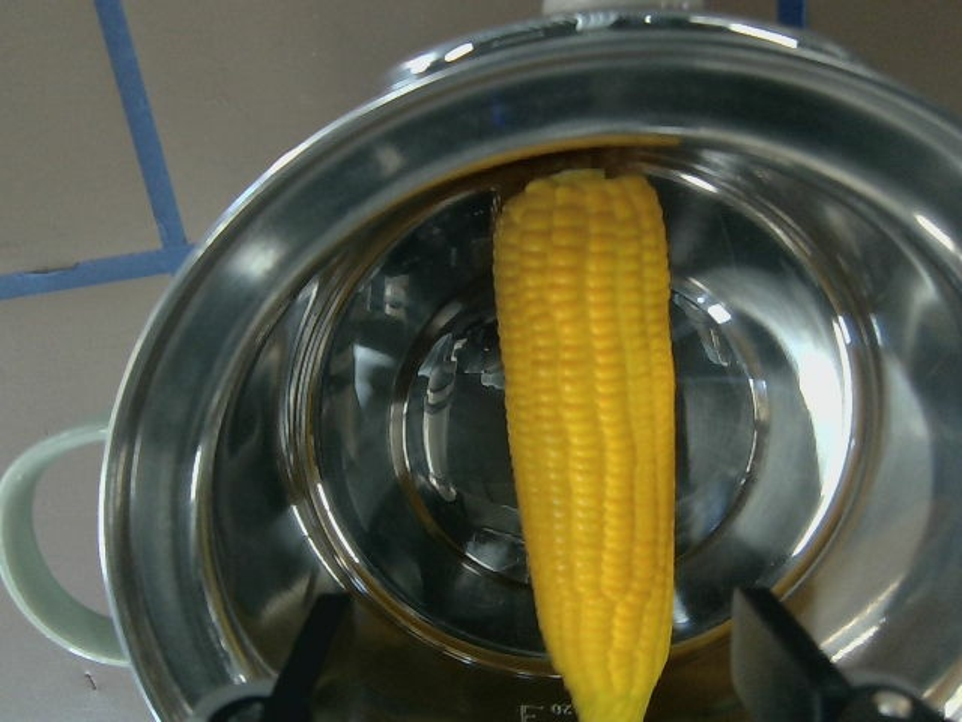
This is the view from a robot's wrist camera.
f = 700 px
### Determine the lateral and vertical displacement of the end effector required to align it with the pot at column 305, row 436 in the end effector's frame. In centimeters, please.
Shift 6.9 centimeters left and 2.8 centimeters up.

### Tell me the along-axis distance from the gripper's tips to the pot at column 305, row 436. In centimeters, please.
About 6.4 centimeters along the axis.

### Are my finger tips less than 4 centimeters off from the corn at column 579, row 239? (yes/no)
no

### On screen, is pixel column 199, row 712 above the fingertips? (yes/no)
No.

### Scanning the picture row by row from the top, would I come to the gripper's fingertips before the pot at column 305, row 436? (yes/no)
No.

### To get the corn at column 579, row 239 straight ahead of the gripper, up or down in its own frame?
The gripper should go up.

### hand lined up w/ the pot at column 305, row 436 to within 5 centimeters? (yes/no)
no

